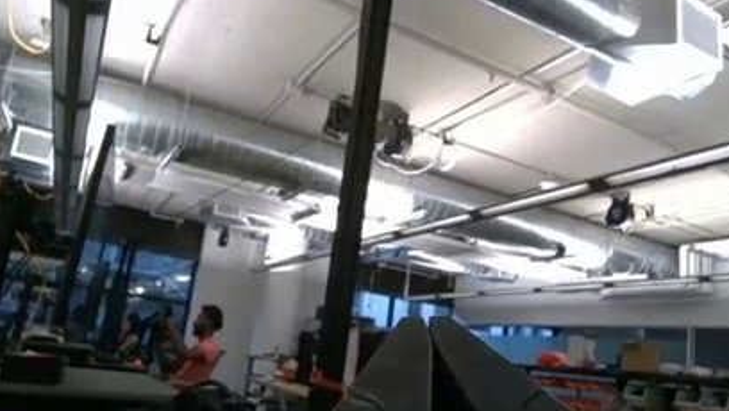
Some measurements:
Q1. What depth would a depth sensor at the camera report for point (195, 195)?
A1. 5.05m.

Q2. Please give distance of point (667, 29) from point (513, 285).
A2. 3.21m.

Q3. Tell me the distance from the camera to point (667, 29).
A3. 2.55m.

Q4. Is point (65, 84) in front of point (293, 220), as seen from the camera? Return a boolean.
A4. True

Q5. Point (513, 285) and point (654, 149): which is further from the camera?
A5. Point (513, 285).

